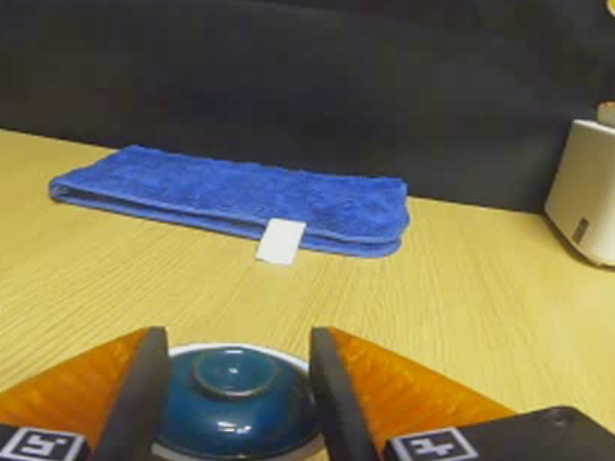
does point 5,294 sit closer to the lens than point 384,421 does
No.
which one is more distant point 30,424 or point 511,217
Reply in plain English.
Point 511,217, it's more distant.
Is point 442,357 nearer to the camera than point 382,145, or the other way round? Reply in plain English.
Point 442,357.
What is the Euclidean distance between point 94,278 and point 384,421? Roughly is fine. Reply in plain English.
Around 234 millimeters, point to point.
